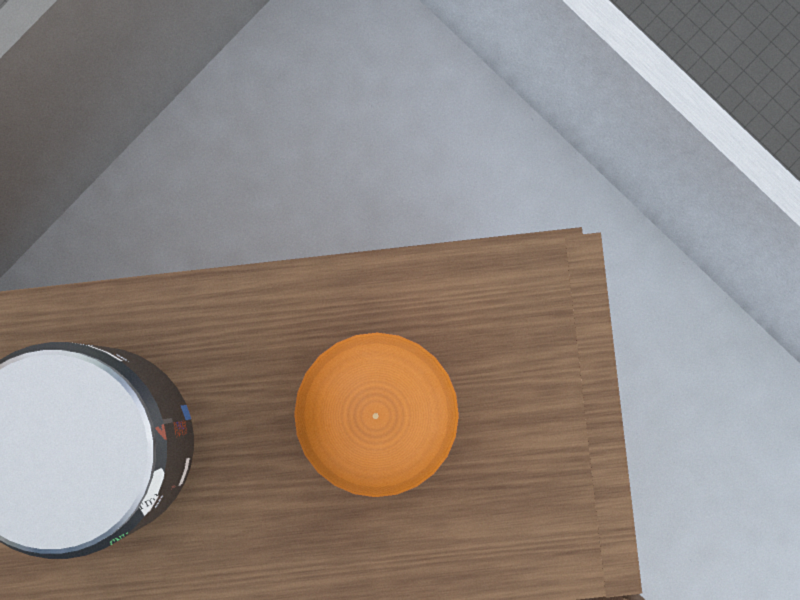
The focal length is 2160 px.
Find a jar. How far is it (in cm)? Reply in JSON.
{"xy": [86, 447], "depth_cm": 87.3}
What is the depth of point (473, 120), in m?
1.793
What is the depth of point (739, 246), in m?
1.558
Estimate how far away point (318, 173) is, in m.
1.791
